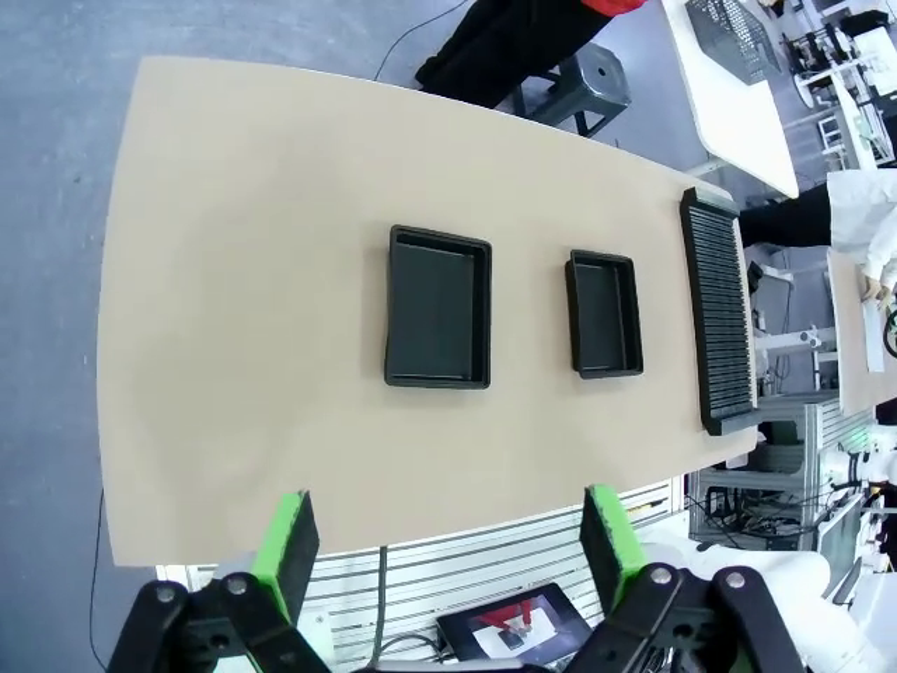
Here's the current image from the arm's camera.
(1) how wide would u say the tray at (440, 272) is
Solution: around 12.8 cm
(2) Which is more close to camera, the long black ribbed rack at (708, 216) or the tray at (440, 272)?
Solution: the tray
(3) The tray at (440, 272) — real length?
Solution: around 18.9 cm
